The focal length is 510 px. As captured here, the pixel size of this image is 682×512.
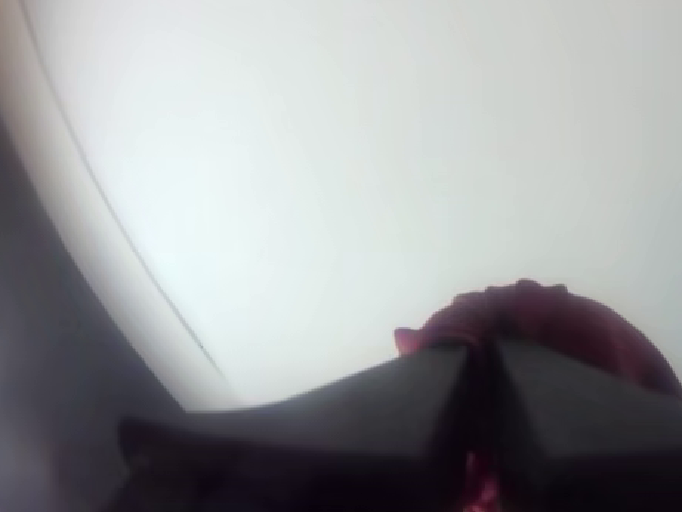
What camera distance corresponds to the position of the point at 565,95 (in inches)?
18.47

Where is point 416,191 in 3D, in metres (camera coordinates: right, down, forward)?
(0.097, -0.083, 0.651)

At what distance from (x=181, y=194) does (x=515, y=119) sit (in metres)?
0.688

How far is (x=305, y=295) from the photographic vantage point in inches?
36.24

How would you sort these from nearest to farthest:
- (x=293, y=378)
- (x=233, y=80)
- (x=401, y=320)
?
(x=233, y=80), (x=401, y=320), (x=293, y=378)

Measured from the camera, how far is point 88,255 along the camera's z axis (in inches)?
59.76

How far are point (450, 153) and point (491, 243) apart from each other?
0.131 metres

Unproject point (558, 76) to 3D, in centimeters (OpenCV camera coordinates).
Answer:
(21.7, -18.6, 46.3)

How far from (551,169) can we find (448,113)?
0.442ft

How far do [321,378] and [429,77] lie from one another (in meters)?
0.709

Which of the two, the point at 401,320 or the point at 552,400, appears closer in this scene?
the point at 552,400

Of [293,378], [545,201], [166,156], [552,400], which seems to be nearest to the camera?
[552,400]

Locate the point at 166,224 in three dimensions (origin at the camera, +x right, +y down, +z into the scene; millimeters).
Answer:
(-391, -62, 1080)

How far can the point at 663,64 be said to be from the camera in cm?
39.1

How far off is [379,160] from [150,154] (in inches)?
21.76

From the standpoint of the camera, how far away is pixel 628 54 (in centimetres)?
40.7

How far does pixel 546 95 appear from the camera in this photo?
48.1 centimetres

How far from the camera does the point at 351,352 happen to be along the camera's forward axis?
3.108 feet

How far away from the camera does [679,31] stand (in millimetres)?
364

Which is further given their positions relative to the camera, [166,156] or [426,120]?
[166,156]

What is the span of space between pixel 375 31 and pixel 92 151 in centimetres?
87.3

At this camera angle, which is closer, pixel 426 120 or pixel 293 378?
pixel 426 120

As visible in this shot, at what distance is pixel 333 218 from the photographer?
0.764m
